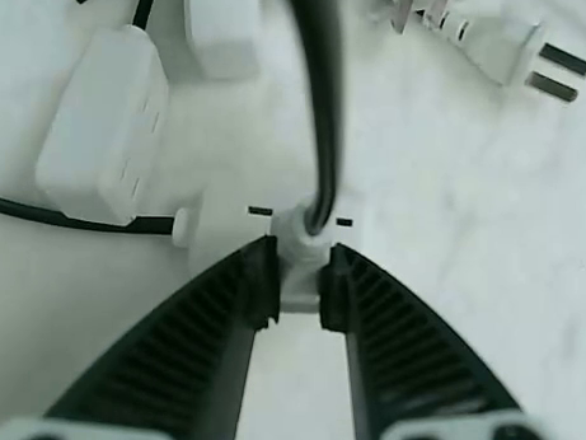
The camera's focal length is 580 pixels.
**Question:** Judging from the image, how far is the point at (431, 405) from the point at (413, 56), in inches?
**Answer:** Approximately 5.4 inches.

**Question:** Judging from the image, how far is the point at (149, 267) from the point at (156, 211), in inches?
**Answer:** Approximately 0.7 inches.

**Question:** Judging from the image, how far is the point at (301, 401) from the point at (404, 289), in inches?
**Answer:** Approximately 2.9 inches.

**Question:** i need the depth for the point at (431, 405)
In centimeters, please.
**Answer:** Its depth is about 8.7 centimeters.

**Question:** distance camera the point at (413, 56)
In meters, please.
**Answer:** About 0.195 meters.

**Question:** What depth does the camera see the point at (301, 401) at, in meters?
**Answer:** About 0.176 meters from the camera.

